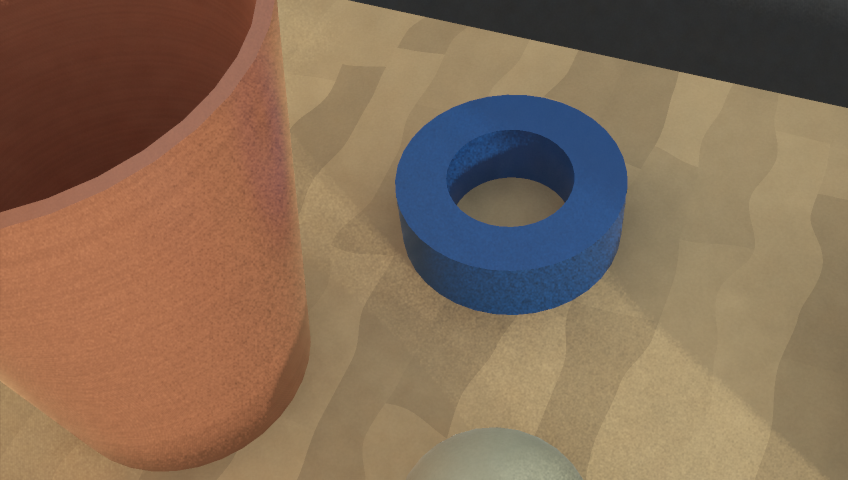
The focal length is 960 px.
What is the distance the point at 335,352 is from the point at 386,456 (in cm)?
3.1

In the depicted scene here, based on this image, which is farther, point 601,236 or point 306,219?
point 306,219

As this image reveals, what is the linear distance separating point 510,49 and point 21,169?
149 millimetres

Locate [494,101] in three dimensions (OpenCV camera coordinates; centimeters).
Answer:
(1.9, -3.7, 25.6)

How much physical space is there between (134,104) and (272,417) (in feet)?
0.257

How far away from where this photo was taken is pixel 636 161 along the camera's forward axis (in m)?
0.264

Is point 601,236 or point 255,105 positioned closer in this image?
point 255,105

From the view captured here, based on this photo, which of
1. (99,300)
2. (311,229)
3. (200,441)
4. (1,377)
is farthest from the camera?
(311,229)

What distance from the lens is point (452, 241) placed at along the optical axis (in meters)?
0.229

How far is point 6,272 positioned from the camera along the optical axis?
13.7 centimetres

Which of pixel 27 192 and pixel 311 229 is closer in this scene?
pixel 27 192

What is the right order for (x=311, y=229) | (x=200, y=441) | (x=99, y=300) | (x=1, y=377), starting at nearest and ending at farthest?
(x=99, y=300)
(x=1, y=377)
(x=200, y=441)
(x=311, y=229)

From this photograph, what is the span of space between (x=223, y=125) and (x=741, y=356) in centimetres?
14.1

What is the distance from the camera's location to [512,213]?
0.257 metres

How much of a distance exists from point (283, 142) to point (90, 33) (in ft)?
0.205

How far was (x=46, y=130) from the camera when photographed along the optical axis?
21.4 cm

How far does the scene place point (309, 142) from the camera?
27.9 cm

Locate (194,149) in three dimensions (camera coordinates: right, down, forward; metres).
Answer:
(-0.033, -0.013, 0.139)

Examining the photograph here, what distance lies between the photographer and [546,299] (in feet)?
0.766

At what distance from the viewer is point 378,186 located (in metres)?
0.266

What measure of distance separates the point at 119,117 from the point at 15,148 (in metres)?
0.023

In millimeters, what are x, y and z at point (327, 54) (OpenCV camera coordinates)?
(-30, -58, 301)

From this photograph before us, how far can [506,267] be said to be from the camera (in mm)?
223
